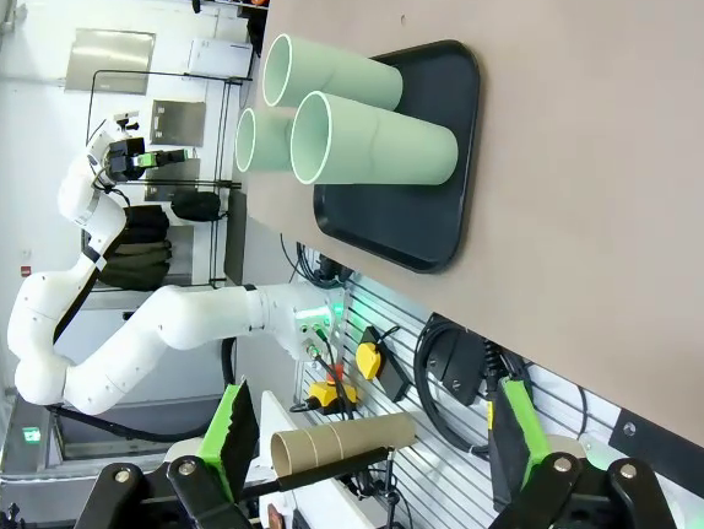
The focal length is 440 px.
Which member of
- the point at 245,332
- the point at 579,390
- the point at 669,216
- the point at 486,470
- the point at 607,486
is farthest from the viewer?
the point at 245,332

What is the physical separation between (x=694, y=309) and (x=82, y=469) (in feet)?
15.57

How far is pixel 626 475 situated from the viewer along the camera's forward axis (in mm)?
82

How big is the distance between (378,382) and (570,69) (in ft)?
2.13

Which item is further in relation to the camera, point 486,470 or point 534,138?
point 486,470

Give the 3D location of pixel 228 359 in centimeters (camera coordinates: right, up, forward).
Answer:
(-28.2, -21.4, 97.1)

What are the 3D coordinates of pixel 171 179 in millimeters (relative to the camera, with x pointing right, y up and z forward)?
(-1712, 802, 3911)

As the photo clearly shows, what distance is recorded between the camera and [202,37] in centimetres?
367.2

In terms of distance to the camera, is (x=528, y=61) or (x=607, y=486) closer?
(x=607, y=486)

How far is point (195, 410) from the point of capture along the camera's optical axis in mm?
4448

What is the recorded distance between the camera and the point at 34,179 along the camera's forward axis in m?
3.22

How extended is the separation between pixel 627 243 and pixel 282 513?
123.0 cm

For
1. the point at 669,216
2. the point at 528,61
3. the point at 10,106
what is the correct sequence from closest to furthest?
the point at 669,216
the point at 528,61
the point at 10,106

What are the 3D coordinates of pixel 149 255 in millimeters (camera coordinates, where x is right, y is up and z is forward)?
(-1852, 83, 3761)

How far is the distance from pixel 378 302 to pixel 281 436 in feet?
1.06

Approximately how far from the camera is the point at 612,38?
11.35 inches

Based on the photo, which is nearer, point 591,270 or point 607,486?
point 607,486

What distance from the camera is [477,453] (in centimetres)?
61.1

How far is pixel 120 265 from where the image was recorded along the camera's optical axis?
3.65m

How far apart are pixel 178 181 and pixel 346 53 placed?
386.4cm

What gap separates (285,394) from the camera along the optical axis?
3.25 m

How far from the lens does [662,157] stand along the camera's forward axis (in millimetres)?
266

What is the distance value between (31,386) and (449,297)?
837mm
